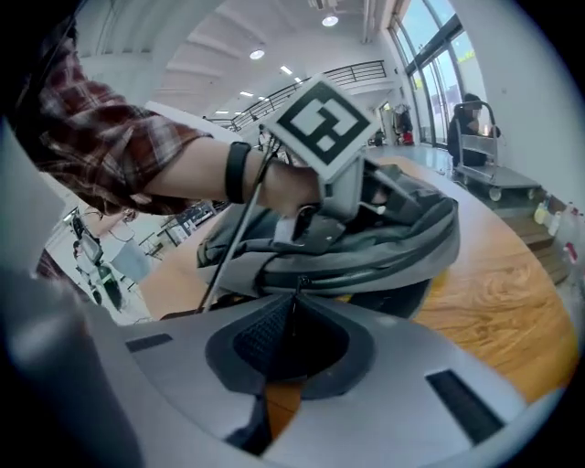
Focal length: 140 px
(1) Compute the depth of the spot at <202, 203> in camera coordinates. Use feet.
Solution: About 5.0 feet.
